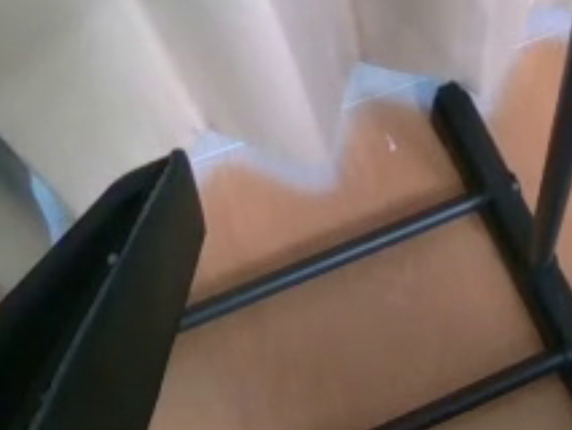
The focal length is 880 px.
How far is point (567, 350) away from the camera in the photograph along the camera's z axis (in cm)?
71.9

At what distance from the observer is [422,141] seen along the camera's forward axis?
0.866m

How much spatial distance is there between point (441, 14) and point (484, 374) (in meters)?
0.316

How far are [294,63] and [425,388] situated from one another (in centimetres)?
29.8

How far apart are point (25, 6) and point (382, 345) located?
0.394 metres

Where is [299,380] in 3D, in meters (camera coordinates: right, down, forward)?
(0.015, 0.144, 0.781)

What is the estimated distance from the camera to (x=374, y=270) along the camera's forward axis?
814 mm

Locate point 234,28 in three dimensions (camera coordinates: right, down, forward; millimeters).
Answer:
(-34, -137, 662)

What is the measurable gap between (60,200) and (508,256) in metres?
0.384

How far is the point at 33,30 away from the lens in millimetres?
620

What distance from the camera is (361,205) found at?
0.850 m

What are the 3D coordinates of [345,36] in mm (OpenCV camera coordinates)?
(56, -164, 810)

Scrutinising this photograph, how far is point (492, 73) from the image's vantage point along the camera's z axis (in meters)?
0.828

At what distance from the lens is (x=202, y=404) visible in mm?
788

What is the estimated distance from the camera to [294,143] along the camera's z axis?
0.811m

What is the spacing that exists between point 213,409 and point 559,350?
303mm

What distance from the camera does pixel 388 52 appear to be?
835 mm
